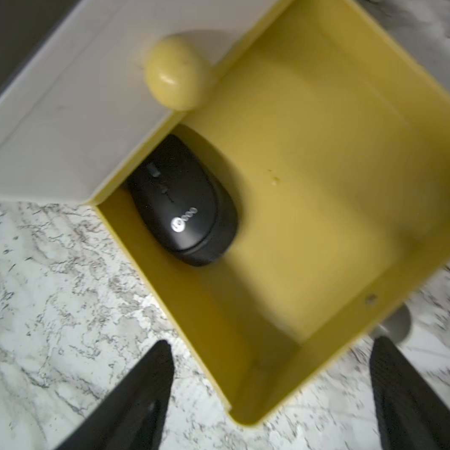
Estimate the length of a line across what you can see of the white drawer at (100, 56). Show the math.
Actual size: about 6.1 cm
Opposite edges: (63, 21), (168, 120)
Size in the image = sqrt((168 - 63)^2 + (120 - 21)^2) = 144 px
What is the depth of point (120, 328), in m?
0.239
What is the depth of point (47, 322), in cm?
25.2
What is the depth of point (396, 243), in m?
0.202
